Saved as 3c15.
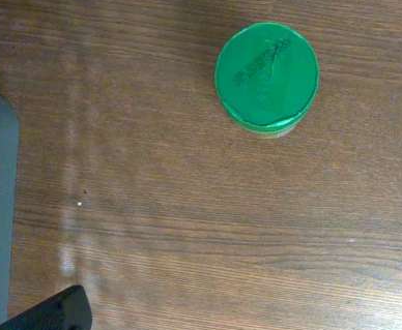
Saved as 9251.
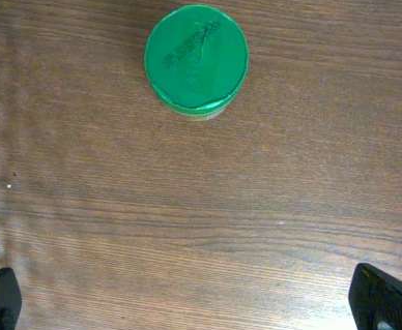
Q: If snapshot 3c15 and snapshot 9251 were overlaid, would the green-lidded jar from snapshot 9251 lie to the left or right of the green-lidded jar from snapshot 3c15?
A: left
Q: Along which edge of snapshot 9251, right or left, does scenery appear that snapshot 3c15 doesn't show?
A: right
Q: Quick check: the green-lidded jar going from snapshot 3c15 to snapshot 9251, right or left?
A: left
